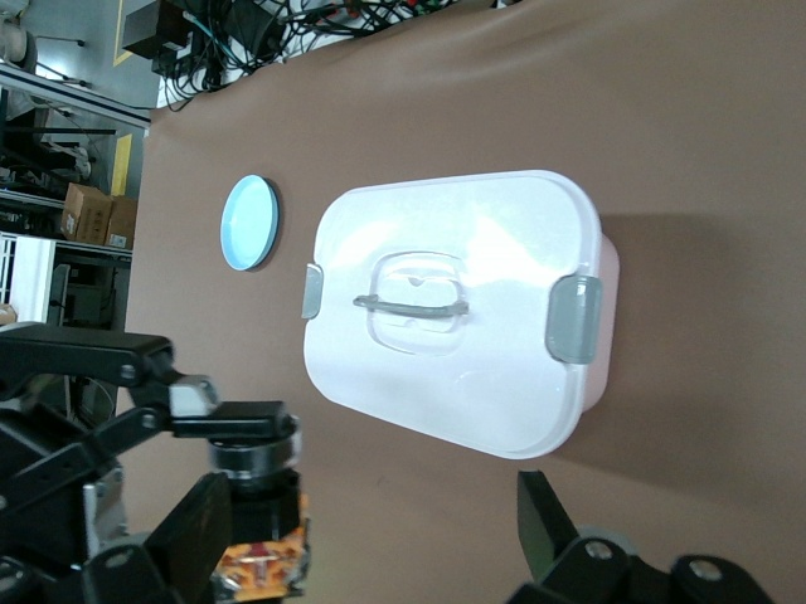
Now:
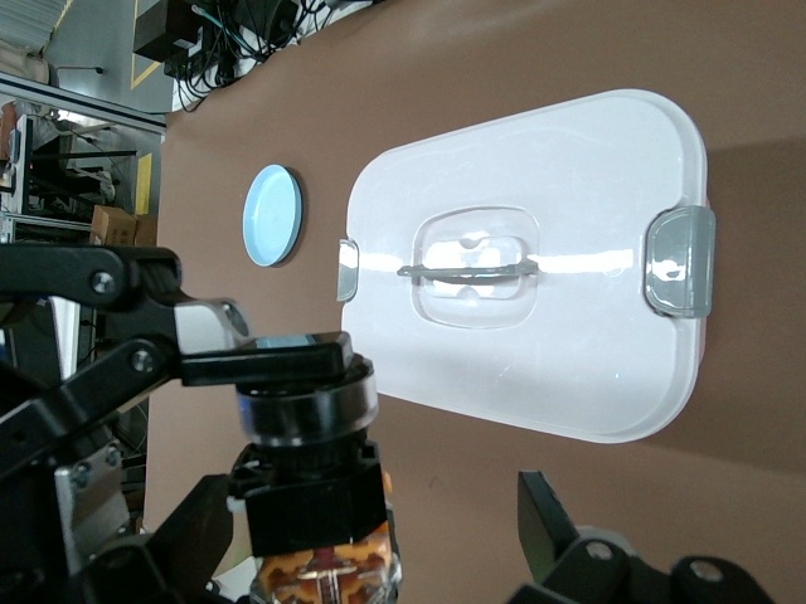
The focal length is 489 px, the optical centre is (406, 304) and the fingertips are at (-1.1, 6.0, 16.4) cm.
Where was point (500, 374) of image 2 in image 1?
[433, 395]
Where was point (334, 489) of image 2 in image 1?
[267, 506]
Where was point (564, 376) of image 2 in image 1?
[482, 402]
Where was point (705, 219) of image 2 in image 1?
[594, 287]
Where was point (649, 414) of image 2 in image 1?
[542, 438]
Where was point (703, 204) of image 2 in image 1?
[594, 274]
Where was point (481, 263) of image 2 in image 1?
[423, 301]
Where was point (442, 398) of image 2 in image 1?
[387, 411]
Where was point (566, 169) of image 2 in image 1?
[494, 230]
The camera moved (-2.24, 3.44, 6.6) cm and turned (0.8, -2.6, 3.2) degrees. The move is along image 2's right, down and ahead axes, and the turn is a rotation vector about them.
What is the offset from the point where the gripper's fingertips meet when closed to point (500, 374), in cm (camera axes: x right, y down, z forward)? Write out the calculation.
Same point in image 1: (433, 395)
Lens distortion: small
With the camera's turn undone = (433, 395) rotated by (-0.8, 2.6, -3.2) degrees = (461, 400)
Parallax in x = 461 - 500 = -39 px
Pixels from centre = 461 - 406 = 55 px
Depth = (focal length * move right - pixels from centre * move ahead) / parallax = (489 * (-2.24) - 55 * 6.6) / (-39) = (-1095.36 - 363) / (-39) = -1458.36 / (-39) = 37.4 cm
Right of the camera = (x - centre x) * depth / focal length = (500 - 406) * 37.4 / 489 = 7.2 cm
Down from the camera = (y - centre y) * depth / focal length = (374 - 304) * 37.4 / 489 = 5.4 cm
From the fingertips = (right, down, depth) - fingertips = (7.2, 5.4, 37.4) - (-1.1, 6.0, 16.4) = (8.3, -0.6, 21.0) cm
Would closing now pinch that exact spot? no
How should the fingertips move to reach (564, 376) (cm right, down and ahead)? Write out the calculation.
Same point in image 1: (482, 402)
Lens distortion: small
With the camera's turn undone = (482, 402) rotated by (-0.8, 2.6, -3.2) degrees = (511, 405)
Parallax in x = 511 - 564 = -53 px
Pixels from centre = 511 - 406 = 105 px
Depth = (focal length * move right - pixels from centre * move ahead) / parallax = (489 * (-2.24) - 105 * 6.6) / (-53) = (-1095.36 - 693) / (-53) = -1788.36 / (-53) = 33.7 cm
Right of the camera = (x - centre x) * depth / focal length = (564 - 406) * 33.7 / 489 = 10.9 cm
Down from the camera = (y - centre y) * depth / focal length = (376 - 304) * 33.7 / 489 = 5.0 cm
From the fingertips = (right, down, depth) - fingertips = (10.9, 5.0, 33.7) - (-1.1, 6.0, 16.4) = (12.0, -1.0, 17.3) cm
Would closing now pinch that exact spot? no
